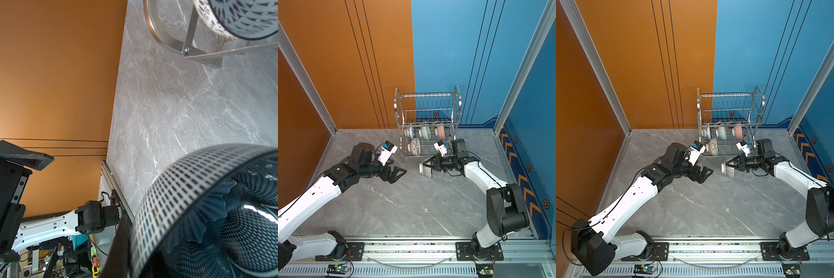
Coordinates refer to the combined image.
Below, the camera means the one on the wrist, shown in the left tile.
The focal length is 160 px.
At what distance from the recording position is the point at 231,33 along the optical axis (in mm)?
129

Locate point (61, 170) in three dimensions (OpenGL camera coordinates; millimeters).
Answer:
(-375, -141, -751)

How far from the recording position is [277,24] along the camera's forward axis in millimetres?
139

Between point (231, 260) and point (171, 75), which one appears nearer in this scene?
point (231, 260)

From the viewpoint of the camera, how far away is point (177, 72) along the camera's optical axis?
331 millimetres

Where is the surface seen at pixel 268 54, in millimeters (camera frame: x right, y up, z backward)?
(156, 95, -188)

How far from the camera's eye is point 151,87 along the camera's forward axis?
424 millimetres

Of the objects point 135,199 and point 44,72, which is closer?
point 135,199

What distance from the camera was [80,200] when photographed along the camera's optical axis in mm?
846

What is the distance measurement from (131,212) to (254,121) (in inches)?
17.34

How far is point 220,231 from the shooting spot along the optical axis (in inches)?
4.89

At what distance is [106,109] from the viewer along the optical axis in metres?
0.749

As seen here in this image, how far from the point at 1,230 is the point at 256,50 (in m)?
0.390

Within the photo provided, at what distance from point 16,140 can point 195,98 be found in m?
0.703

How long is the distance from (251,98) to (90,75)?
62.9 cm

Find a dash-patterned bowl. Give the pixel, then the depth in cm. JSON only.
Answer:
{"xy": [184, 188], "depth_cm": 6.0}

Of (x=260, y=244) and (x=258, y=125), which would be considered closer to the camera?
(x=260, y=244)

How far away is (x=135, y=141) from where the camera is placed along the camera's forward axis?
495 millimetres
